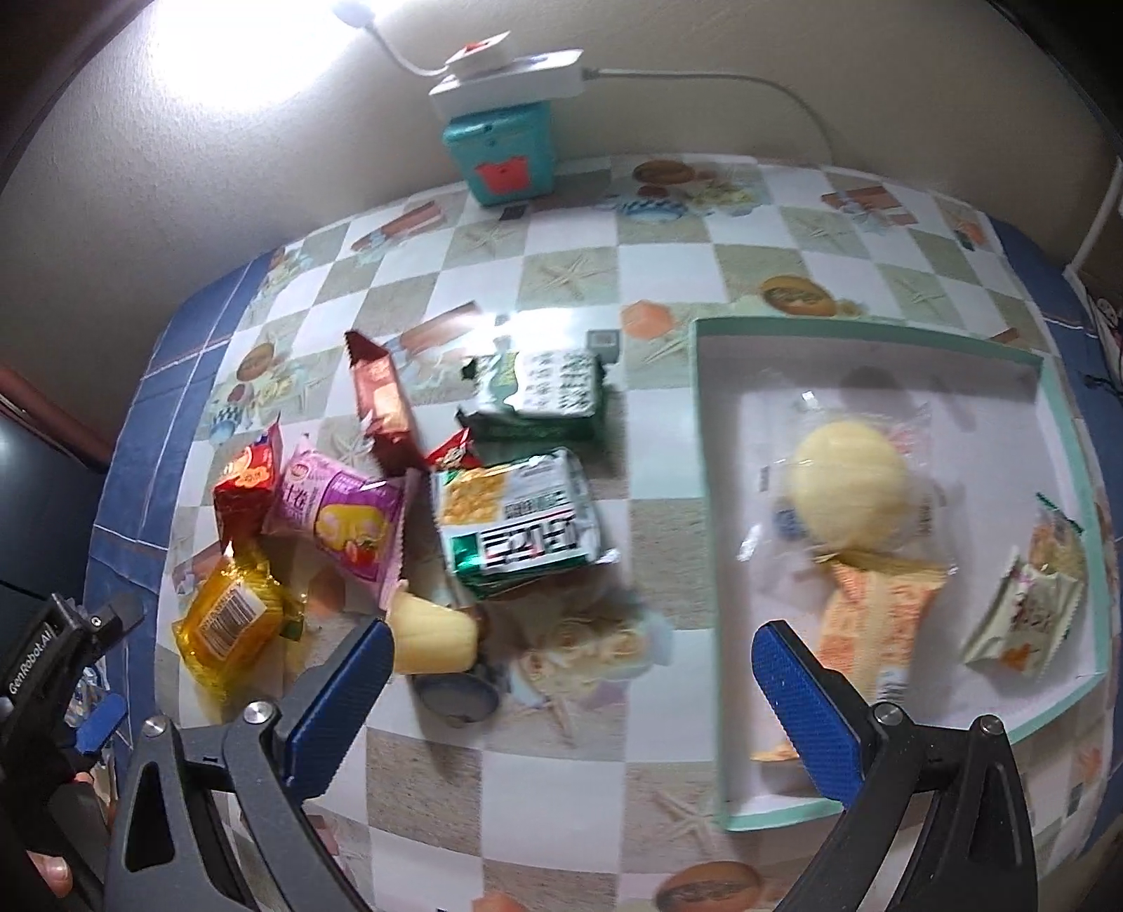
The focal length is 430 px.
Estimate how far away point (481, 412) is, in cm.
19.7
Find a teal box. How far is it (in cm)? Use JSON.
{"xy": [500, 150], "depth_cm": 24.1}
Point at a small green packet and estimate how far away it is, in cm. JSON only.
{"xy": [512, 524], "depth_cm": 17.6}
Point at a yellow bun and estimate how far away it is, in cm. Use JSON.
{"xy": [848, 473], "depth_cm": 14.5}
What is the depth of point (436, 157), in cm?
29.8
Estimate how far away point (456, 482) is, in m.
0.18
